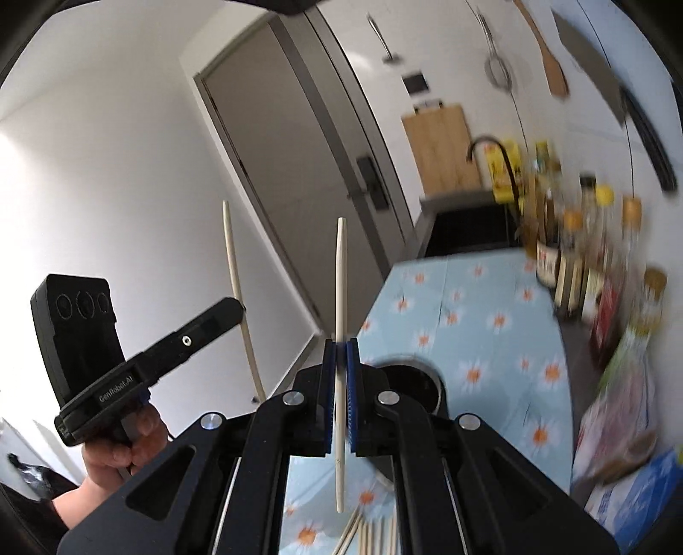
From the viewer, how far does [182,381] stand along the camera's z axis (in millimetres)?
1122

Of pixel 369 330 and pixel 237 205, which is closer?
pixel 369 330

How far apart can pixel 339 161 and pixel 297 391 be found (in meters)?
1.25

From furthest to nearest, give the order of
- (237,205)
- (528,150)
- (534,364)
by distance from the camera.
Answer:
(237,205), (528,150), (534,364)

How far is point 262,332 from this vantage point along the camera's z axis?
5.344 feet

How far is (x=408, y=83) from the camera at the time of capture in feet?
2.60

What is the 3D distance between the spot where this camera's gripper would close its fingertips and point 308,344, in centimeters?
190.2

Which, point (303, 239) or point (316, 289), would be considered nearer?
point (303, 239)

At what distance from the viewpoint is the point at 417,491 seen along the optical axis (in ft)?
0.14

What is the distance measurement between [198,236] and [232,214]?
281 millimetres

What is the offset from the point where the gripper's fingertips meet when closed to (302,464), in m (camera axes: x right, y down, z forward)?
(-0.058, 0.246, 0.207)

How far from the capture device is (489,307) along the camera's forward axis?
1.514ft

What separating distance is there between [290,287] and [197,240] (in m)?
0.75

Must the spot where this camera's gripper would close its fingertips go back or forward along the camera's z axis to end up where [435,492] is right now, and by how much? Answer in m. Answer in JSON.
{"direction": "back", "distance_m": 0.088}

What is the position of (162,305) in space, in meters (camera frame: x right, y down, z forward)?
(-0.876, 0.108, 1.090)

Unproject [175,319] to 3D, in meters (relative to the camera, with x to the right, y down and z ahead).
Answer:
(-0.835, 0.181, 1.144)

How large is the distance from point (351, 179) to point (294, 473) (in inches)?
46.83

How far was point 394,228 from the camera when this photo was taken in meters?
1.26

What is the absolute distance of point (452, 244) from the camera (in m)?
1.04

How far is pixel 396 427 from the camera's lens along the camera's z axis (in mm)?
68

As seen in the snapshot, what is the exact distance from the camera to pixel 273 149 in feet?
4.15

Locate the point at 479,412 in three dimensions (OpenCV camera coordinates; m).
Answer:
(0.200, 0.182, 0.300)

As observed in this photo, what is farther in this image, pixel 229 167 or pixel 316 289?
pixel 316 289

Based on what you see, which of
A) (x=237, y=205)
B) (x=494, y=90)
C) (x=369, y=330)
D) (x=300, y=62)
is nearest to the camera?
(x=369, y=330)

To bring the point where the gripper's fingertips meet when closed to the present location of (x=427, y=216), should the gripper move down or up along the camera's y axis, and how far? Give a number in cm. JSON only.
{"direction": "up", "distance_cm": 31.4}

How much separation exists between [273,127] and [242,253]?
0.77 metres

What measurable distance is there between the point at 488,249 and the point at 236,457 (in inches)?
44.27
